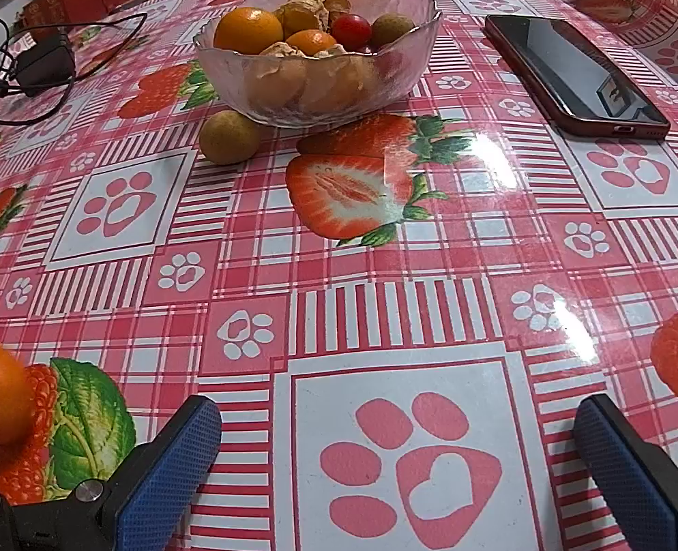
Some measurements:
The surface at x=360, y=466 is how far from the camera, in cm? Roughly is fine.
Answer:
It's roughly 10 cm from the lens.
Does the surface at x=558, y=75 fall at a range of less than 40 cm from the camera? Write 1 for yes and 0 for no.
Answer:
1
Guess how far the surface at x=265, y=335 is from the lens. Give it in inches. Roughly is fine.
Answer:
It's 5 in away.
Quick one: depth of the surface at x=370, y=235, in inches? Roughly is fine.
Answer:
The camera is 6 in from the surface at x=370, y=235.
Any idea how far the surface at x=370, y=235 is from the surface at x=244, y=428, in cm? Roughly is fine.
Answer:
approx 8 cm
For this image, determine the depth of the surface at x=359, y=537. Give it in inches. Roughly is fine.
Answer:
Maybe 4 in.
